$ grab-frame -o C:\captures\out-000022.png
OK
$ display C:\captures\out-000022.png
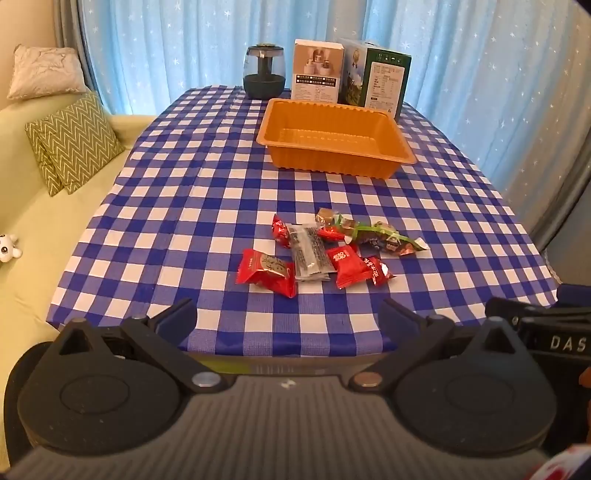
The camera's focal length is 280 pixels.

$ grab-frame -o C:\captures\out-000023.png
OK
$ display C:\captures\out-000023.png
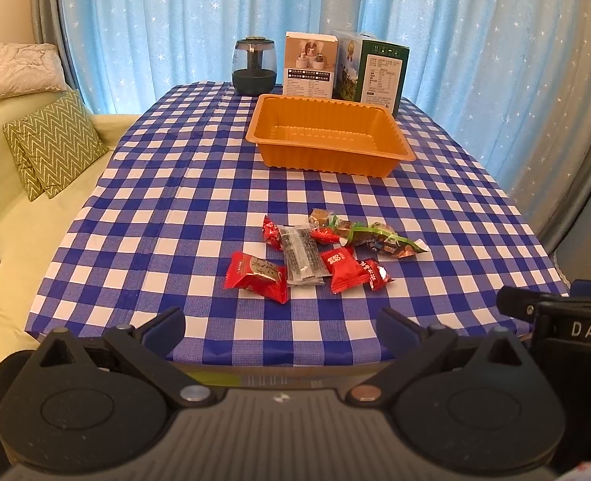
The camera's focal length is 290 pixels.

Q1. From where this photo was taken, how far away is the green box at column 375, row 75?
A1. The green box at column 375, row 75 sits about 609mm away.

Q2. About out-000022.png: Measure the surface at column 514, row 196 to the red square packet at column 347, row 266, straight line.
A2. Close to 1326mm.

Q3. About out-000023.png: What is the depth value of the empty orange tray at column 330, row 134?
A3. About 584mm.

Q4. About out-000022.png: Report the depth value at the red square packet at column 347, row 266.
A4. The depth is 310mm.

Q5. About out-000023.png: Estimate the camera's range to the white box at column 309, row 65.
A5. I'd say 661mm.

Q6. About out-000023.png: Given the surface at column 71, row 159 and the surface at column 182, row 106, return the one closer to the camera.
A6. That would be the surface at column 182, row 106.

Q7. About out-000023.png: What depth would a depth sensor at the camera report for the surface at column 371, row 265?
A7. Depth: 332mm.

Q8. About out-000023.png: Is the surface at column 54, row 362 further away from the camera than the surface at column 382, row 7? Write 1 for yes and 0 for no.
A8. 0

